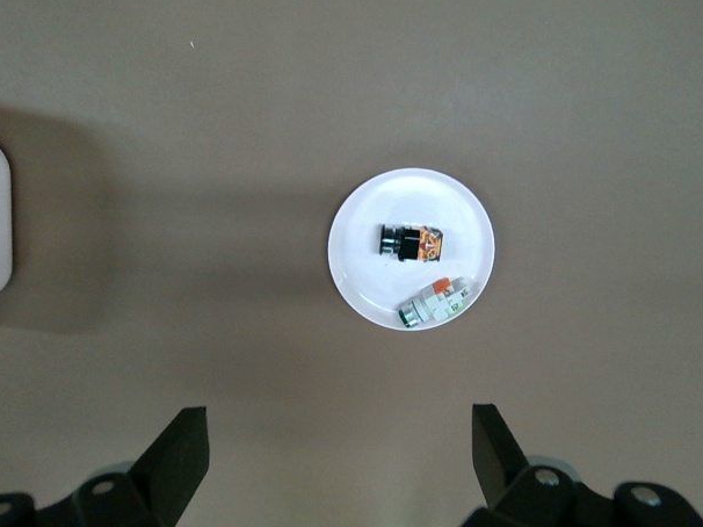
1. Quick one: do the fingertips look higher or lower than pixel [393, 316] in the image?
lower
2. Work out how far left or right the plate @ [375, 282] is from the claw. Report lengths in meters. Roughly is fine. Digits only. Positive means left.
-0.02
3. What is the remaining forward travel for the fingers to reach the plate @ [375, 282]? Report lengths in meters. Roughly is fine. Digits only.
0.36
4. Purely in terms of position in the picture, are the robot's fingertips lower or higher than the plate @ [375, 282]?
lower
